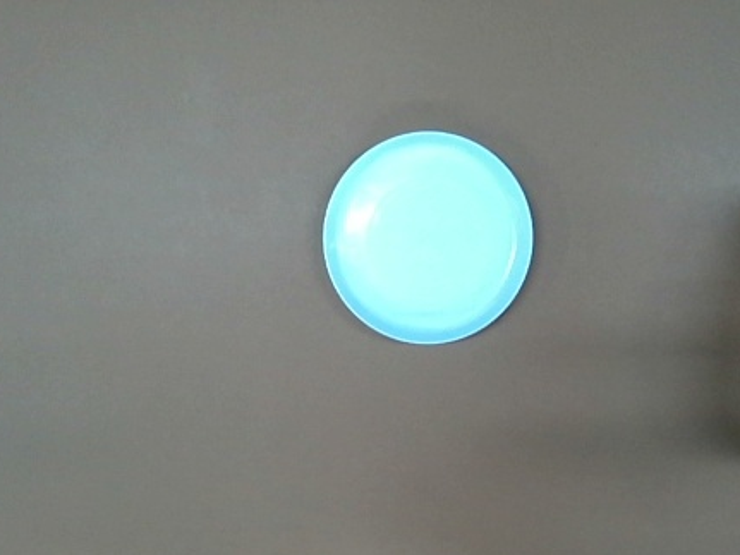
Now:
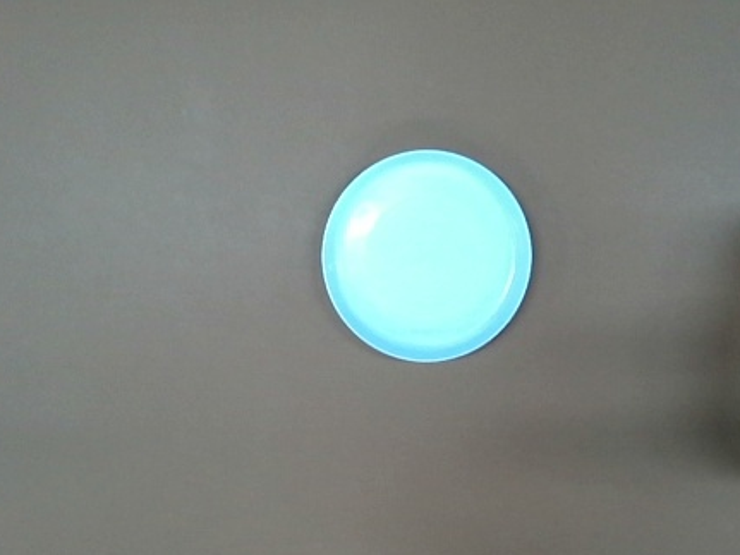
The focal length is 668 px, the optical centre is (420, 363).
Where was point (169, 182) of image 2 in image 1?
[170, 166]
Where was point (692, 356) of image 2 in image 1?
[695, 338]
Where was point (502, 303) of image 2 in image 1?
[504, 284]
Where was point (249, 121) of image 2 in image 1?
[251, 103]
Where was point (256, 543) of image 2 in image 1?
[259, 527]
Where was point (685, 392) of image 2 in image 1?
[688, 374]
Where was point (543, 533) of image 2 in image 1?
[545, 516]
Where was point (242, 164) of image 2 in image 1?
[244, 146]
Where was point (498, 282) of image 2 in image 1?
[500, 264]
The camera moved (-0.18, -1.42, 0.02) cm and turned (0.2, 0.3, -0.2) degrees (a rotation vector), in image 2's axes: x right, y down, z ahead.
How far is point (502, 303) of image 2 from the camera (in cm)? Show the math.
Match in image 1: (504, 284)
Lens distortion: small
With the camera's turn undone = (504, 284) rotated by (-0.2, -0.3, 0.2) degrees = (501, 287)
Shift in y = 287 - 303 = -16 px
Pixels from centre = 287 - 363 = -76 px
Depth = (focal length * move down - pixels from centre * move ahead) / shift = (668 * (-1.42) - (-76) * 0.02) / (-16) = (-948.56 - (-1.52)) / (-16) = -947.04 / (-16) = 59.2 cm
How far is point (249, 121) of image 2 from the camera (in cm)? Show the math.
Match in image 1: (251, 103)
Lens distortion: small
With the camera's turn undone = (251, 103) rotated by (-0.2, -0.3, 0.2) degrees = (248, 105)
Shift in y = 105 - 121 = -16 px
Pixels from centre = 105 - 363 = -258 px
Depth = (focal length * move down - pixels from centre * move ahead) / shift = (668 * (-1.42) - (-258) * 0.02) / (-16) = (-948.56 - (-5.16)) / (-16) = -943.4 / (-16) = 59.0 cm
